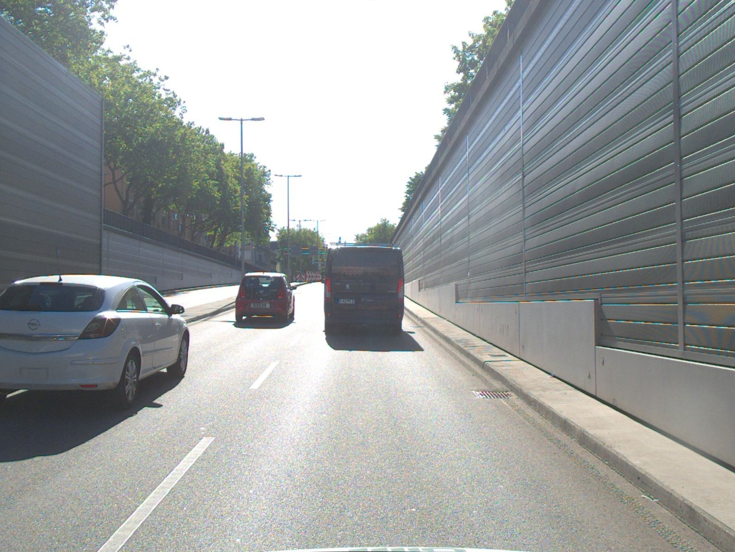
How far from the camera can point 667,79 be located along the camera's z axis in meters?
6.67

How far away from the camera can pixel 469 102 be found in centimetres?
2008

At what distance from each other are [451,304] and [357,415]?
538 inches

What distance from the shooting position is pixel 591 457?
21.1 feet

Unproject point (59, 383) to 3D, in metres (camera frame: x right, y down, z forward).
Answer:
(-2.97, 0.99, 7.16)

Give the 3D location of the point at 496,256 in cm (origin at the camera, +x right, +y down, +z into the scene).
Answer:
(262, -38, 1503)

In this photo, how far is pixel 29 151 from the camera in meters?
12.5

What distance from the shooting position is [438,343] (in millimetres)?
16912

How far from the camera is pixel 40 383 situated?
7137 mm

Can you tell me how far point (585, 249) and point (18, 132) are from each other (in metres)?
9.12

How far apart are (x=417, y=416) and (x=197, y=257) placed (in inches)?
2333

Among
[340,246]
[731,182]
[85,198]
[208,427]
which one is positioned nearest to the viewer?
[731,182]

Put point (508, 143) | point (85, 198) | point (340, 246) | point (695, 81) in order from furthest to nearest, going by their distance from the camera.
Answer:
1. point (340, 246)
2. point (85, 198)
3. point (508, 143)
4. point (695, 81)

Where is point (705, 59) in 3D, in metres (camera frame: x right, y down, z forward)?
(2.72, -1.66, 5.96)

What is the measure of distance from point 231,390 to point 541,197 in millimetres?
5362

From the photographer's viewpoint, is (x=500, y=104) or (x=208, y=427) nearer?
(x=208, y=427)

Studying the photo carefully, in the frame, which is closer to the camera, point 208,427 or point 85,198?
point 208,427

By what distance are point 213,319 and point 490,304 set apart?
450 inches

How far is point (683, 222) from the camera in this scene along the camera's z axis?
643cm

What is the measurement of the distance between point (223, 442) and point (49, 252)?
26.2 ft

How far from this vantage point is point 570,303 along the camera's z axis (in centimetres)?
961

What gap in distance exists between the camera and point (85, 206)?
15.2 metres
